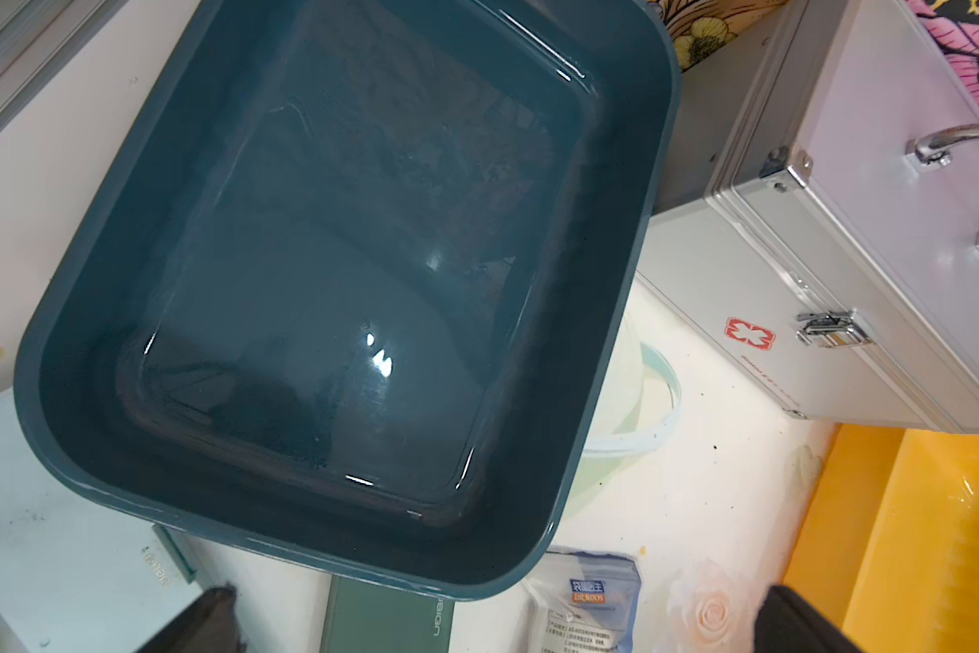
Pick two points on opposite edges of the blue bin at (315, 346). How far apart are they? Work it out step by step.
Real span ≈ 25.3 cm
Edges: (132, 129), (628, 288)
Span in pixels = sqrt((628 - 132)^2 + (288 - 129)^2) = 521 px
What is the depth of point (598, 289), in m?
0.335
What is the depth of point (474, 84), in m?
0.361
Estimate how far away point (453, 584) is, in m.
0.262
